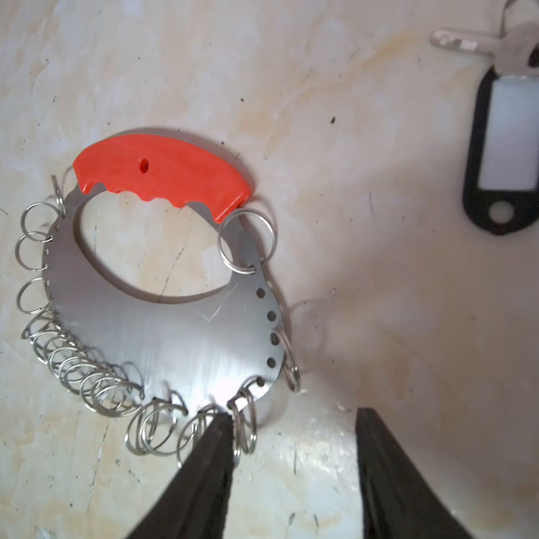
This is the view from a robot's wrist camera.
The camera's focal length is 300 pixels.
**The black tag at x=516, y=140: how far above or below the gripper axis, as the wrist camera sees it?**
3.1 inches up

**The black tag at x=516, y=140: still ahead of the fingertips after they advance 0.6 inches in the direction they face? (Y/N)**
Y

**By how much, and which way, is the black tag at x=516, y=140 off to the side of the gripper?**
2.6 inches to the right

